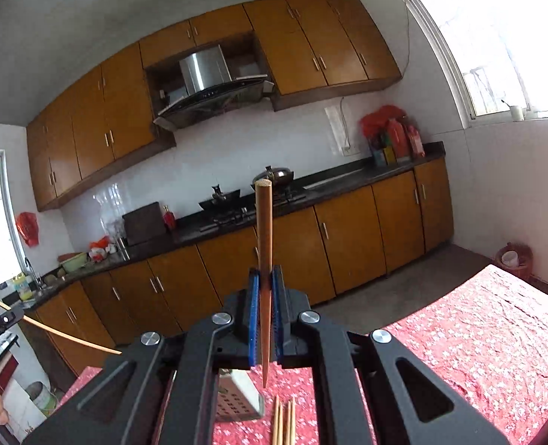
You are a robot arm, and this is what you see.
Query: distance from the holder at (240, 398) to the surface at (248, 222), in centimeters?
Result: 115.4
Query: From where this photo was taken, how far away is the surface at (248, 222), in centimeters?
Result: 139.2
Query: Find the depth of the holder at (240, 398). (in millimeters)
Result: 276
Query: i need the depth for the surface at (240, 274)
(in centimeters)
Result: 145.1
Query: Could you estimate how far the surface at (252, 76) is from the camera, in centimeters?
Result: 132.2
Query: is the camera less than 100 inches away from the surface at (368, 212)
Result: yes
